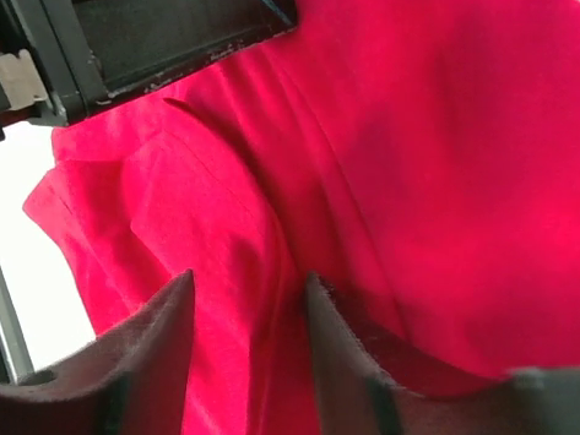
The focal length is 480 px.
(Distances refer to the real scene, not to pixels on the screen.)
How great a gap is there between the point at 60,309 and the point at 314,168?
212mm

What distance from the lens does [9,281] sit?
13.13 inches

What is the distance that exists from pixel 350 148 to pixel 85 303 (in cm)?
17.6

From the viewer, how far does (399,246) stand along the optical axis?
13.2 cm

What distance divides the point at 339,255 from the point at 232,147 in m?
0.054

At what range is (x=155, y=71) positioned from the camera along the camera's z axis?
0.367 feet

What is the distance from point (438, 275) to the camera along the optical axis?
0.127 m

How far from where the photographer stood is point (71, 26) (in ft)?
0.296

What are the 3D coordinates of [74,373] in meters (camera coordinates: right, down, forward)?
(-0.034, 0.025, 0.073)

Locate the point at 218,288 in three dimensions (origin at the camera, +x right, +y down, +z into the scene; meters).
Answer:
(-0.025, 0.025, 0.168)

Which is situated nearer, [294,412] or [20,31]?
[20,31]

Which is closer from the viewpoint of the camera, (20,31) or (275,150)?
(20,31)

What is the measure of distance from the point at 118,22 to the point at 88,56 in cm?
2.0

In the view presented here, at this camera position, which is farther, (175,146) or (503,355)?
(175,146)

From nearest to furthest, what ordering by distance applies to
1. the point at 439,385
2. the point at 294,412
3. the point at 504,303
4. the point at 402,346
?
the point at 439,385 < the point at 402,346 < the point at 504,303 < the point at 294,412

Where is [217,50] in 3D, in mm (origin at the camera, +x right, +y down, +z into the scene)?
(-19, -45, 128)

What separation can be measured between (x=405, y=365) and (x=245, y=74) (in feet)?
0.384

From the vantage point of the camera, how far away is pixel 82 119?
96mm

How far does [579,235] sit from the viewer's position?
4.24 inches

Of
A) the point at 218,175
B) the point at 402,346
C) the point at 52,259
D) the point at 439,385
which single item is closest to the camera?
the point at 439,385

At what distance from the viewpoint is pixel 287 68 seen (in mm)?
154

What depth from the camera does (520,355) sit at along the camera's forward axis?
0.116 metres
